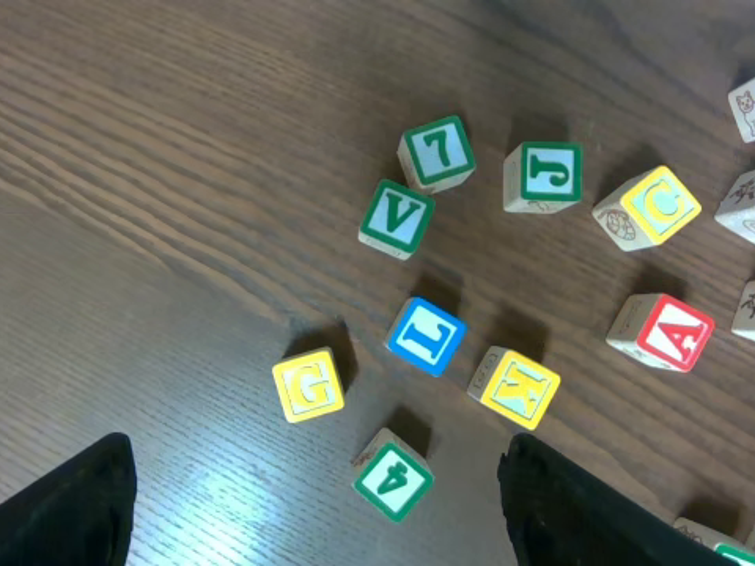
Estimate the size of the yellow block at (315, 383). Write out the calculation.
Physical span ≈ 3.1 cm
Edge pixels: (278, 394), (337, 377)
Span in pixels = sqrt((337 - 278)^2 + (394 - 377)^2) = 61 px
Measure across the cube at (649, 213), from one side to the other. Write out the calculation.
Physical span ≈ 3.4 cm
Edge pixels: (624, 183), (669, 238)
Span in pixels = sqrt((669 - 624)^2 + (238 - 183)^2) = 71 px
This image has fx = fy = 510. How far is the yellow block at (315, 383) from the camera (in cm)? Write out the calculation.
Distance = focal length * physical span / span in pixels = 510 * 3.1 / 61 = 25.9 cm
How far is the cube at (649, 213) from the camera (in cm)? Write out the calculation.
Distance = focal length * physical span / span in pixels = 510 * 3.4 / 71 = 24.4 cm
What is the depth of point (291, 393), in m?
0.255
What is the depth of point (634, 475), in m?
0.272
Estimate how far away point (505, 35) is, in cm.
29.0
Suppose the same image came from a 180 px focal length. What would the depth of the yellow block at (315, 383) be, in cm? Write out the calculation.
Distance = focal length * physical span / span in pixels = 180 * 3.1 / 61 = 9.1 cm
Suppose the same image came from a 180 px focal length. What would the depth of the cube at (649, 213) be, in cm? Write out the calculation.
Distance = focal length * physical span / span in pixels = 180 * 3.4 / 71 = 8.6 cm
